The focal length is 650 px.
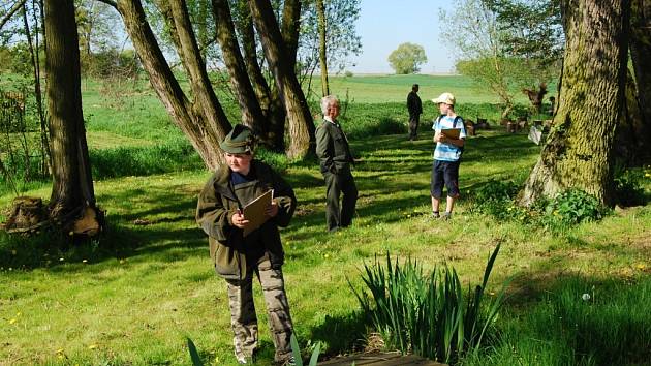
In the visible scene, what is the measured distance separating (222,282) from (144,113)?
37.9 meters

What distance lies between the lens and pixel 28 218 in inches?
375

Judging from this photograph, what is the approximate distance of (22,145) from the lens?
594 inches

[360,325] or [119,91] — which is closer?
[360,325]

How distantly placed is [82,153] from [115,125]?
986 inches

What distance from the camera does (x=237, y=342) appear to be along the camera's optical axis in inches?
198

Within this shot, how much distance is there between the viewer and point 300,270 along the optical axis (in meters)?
7.71

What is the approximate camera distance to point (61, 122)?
970cm

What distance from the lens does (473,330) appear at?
4.14 metres

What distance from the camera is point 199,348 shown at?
17.7 feet

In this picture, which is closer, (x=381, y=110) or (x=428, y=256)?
(x=428, y=256)

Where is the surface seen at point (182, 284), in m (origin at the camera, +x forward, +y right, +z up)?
(7.79, -1.72, -1.22)

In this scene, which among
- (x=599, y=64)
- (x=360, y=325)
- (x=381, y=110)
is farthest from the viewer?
(x=381, y=110)

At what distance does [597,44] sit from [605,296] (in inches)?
171

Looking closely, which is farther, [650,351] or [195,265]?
[195,265]

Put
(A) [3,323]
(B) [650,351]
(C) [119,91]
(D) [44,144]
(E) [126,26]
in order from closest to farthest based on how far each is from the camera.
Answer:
1. (B) [650,351]
2. (A) [3,323]
3. (E) [126,26]
4. (D) [44,144]
5. (C) [119,91]

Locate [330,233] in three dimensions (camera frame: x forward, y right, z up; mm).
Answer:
(9609, 69, -743)

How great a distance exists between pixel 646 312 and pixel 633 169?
8.42 m

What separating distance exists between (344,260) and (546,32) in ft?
104

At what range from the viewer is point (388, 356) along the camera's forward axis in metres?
4.45

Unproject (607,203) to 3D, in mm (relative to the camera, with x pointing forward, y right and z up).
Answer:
(8422, 3657, -262)

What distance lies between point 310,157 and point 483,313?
12.0 meters

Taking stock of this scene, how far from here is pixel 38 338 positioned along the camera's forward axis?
614 cm
